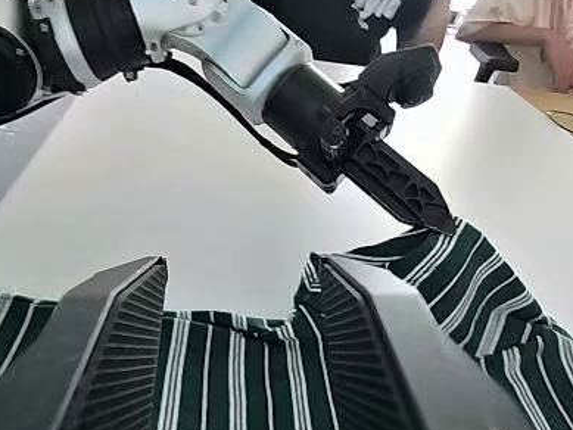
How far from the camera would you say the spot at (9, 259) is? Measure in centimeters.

28.7 cm, roughly.

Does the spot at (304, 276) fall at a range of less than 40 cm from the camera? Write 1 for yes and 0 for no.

1

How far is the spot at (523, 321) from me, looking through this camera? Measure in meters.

The spot at (523, 321) sits about 0.305 m away.

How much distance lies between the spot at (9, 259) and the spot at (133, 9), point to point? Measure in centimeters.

About 18.3 cm apart.

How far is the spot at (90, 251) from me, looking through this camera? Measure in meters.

0.308 m or so.

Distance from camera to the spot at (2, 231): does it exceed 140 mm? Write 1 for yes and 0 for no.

1

